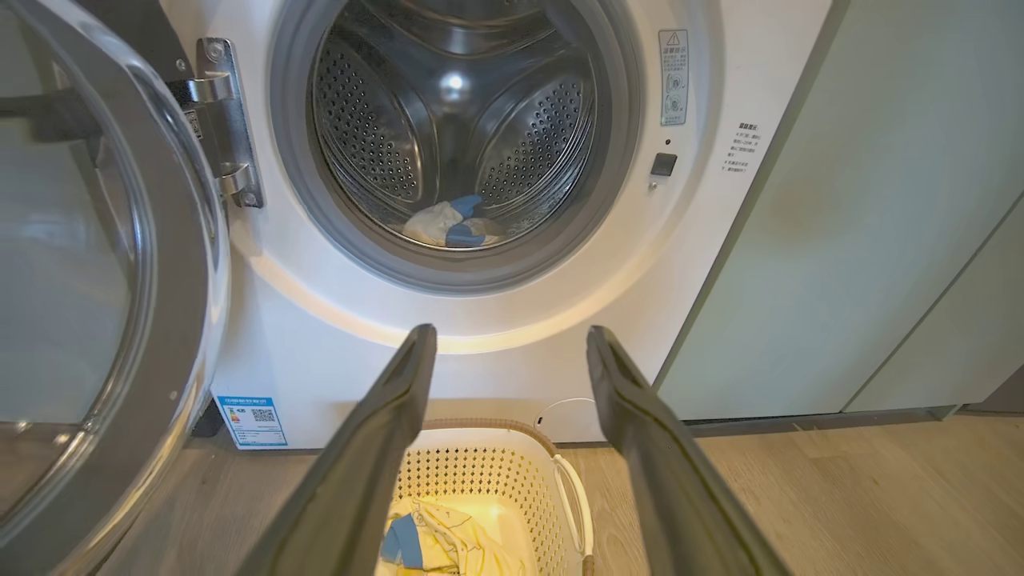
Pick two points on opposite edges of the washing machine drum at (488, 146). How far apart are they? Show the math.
Actual span ≈ 28.0 cm
Edge pixels: (310, 146), (610, 146)
Span in pixels = 610 - 310 = 300 px
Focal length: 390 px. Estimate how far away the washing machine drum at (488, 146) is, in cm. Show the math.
Depth = focal length × actual span / span in pixels = 390 × 28.0 / 300 = 36.4 cm
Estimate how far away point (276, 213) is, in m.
0.369
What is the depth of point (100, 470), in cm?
21.4
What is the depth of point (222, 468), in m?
0.534
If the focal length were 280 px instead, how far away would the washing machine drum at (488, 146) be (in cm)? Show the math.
Depth = focal length × actual span / span in pixels = 280 × 28.0 / 300 = 26.1 cm
